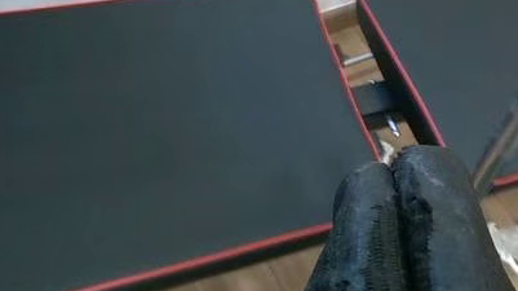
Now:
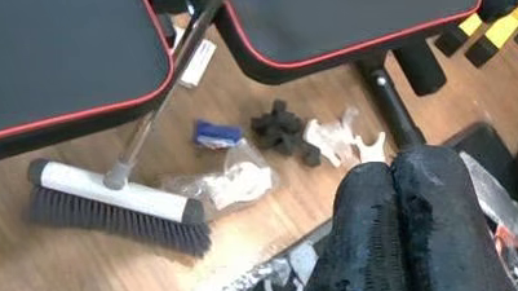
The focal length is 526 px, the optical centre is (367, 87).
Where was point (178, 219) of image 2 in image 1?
out of view
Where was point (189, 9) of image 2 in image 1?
[390, 124]
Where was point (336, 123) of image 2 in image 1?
[515, 228]
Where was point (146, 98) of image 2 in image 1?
hidden
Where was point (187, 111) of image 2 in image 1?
hidden
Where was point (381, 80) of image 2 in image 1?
out of view
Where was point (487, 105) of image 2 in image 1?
out of view
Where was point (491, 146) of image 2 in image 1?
out of view
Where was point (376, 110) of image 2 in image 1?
out of view
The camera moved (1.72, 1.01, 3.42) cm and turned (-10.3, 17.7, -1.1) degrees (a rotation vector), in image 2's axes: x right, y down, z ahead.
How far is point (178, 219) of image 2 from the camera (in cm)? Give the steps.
Same point in image 1: out of view, so can't triangulate
Depth ≈ 72.8 cm
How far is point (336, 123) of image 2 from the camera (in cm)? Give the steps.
Same point in image 1: (515, 228)
Lens distortion: small
With the camera's turn undone = (515, 228) rotated by (10.3, -17.7, 1.1) degrees = (345, 128)
Parallax in x = 345 - 336 = 9 px, too small to triangulate
Depth ≈ 97.9 cm
